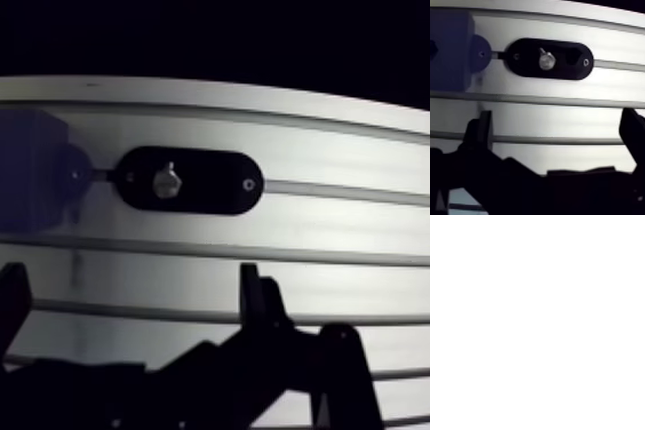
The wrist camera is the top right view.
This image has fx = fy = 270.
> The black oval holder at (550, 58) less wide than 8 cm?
Yes
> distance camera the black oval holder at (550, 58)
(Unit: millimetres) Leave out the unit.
263
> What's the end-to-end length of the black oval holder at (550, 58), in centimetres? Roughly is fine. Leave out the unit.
11
